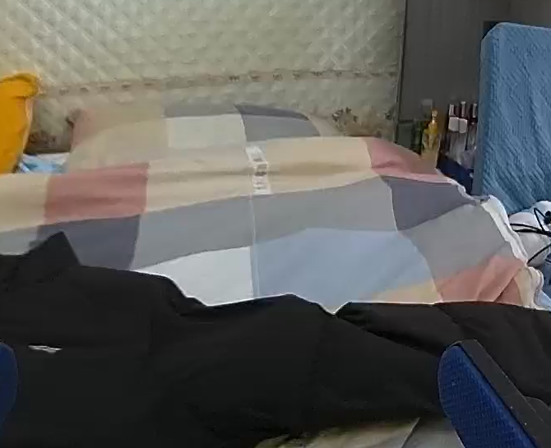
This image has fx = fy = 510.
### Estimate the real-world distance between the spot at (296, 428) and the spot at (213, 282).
Roughly 287 millimetres.

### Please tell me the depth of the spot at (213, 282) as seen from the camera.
688 millimetres, roughly.

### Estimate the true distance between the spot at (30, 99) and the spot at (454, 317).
roughly 1031 millimetres

